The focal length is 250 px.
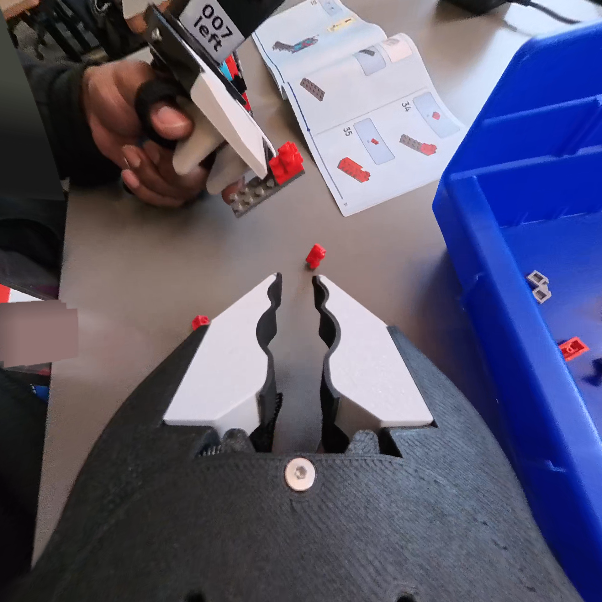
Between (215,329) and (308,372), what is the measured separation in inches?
3.53

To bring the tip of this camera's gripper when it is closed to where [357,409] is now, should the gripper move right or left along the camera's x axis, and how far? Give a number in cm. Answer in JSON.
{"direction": "right", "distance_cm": 1.7}

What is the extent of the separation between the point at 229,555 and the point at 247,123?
7.00 inches

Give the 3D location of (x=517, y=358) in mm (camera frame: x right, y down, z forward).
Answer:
(88, 23, 102)

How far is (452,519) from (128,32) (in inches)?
63.31

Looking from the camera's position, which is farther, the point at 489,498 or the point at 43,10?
the point at 43,10

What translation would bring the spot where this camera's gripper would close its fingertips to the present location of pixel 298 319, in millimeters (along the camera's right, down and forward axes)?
(-1, 28, 29)

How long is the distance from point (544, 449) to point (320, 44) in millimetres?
417

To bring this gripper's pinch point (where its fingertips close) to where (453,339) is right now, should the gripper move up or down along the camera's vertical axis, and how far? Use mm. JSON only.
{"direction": "down", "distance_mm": 38}

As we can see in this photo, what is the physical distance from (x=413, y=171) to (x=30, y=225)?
1.137 ft

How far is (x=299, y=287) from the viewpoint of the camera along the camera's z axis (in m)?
0.192

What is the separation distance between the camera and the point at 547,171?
0.444 feet

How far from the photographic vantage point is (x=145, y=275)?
228mm

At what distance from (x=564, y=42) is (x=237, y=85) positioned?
0.257m

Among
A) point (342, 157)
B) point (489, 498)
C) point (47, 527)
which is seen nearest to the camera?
point (489, 498)

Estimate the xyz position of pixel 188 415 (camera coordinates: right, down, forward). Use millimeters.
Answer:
(-29, 29, 65)

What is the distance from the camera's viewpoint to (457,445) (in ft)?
0.197

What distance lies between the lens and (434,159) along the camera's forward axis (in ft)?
0.691

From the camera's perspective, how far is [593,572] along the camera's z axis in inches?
3.13

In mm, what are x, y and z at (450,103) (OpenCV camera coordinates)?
(137, -181, 232)

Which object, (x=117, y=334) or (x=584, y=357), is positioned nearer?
(x=584, y=357)

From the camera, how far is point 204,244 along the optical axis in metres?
0.228

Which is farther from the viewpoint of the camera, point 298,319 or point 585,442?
point 298,319

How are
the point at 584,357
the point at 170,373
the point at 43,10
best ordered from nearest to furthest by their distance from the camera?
the point at 170,373
the point at 584,357
the point at 43,10

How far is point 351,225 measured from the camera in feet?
0.667

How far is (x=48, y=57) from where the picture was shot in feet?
9.238

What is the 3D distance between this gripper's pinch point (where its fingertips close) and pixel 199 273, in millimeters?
107
